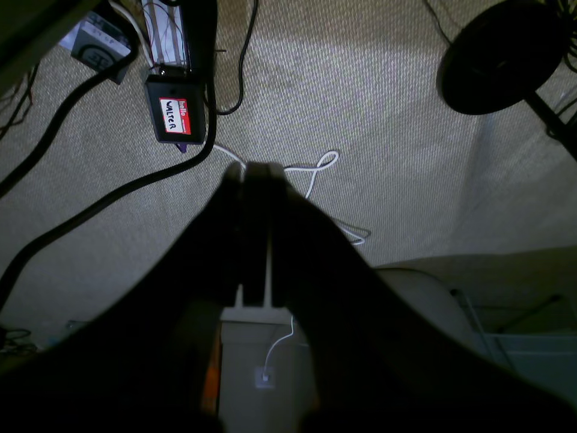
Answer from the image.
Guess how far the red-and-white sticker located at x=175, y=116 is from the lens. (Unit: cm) The red-and-white sticker located at x=175, y=116 sits about 64.8 cm away.
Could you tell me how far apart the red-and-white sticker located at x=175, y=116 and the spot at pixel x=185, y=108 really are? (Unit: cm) About 2.9 cm, straight-line.
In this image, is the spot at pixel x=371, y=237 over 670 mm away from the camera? yep
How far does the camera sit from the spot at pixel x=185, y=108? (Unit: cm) Estimated at 63.6 cm.
